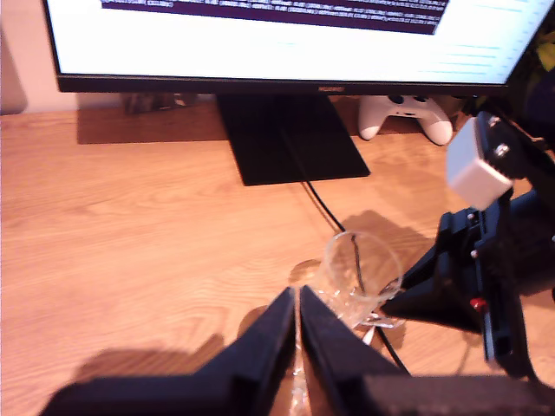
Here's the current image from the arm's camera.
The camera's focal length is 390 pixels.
Of pixel [178, 104] and pixel [68, 393], the camera is closer to pixel [68, 393].
The distance between the lens and pixel [78, 282] is 361 millimetres.
Seen from the camera, pixel [480, 250] lies at a depth of 246 millimetres.
Depth-wise, of pixel [458, 282] and pixel [319, 51], the nearer is pixel [458, 282].
The 3D distance between pixel [458, 282] and pixel [178, 104] comes to 447 millimetres.
Relative to the camera, pixel [326, 16] sits at a depth of 387 millimetres.
